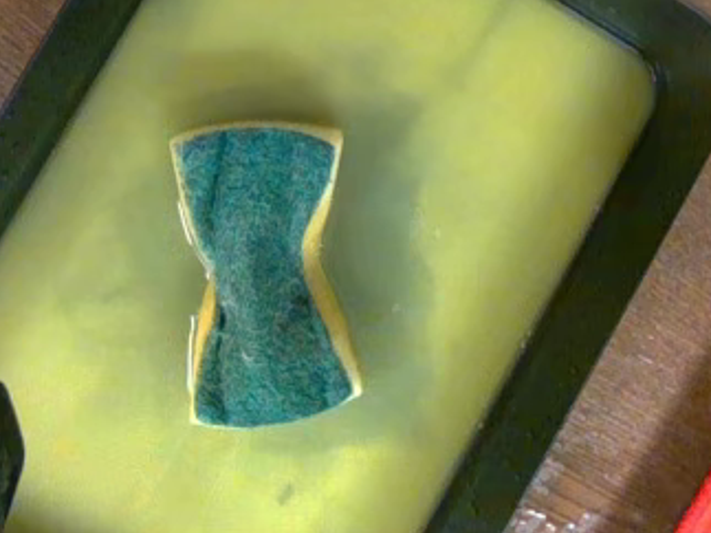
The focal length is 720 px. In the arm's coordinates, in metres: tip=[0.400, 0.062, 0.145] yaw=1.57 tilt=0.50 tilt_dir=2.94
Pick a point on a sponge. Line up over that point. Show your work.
Sponge: at (258, 278)
Where the gripper would land: (326, 285)
Gap right in the image ≈ -0.021 m
Gap up in the image ≈ 0.003 m
Image right, in the arm's axes = (cos(yaw), sin(yaw)) = (cos(1.57), sin(1.57)) = (0.001, 1.000)
Image up, in the arm's axes = (-sin(yaw), cos(yaw)) = (-1.000, 0.001)
Move = gap right * image right + gap up * image up = -0.021 * (0.001, 1.000) + 0.003 * (-1.000, 0.001) = (-0.003, -0.021) m
New position = tip + move = (0.400, 0.062) + (-0.003, -0.021) = (0.397, 0.041) m
Length of the move = sqrt((-0.003)^2 + (-0.021)^2) = 0.021 m
Lined up already (within 0.02 m)? 0.021 >= 0.02, so no
